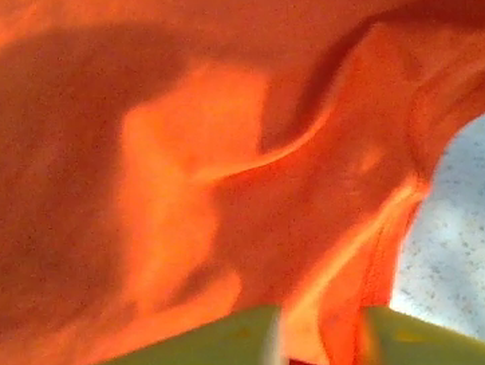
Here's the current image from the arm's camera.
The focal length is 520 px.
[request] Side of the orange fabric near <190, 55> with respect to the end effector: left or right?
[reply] left
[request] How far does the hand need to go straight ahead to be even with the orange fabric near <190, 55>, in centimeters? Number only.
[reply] 18.6
